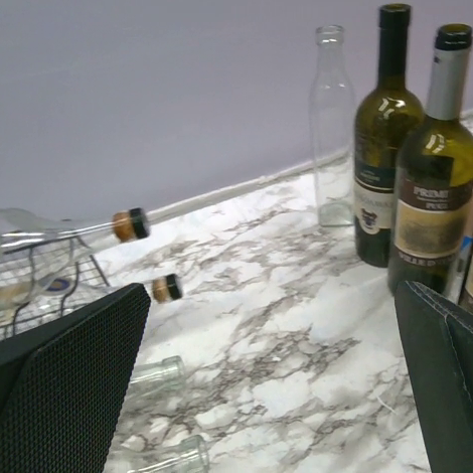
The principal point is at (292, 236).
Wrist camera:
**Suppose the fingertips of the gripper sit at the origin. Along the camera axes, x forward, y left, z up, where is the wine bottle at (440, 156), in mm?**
(223, -134, 88)

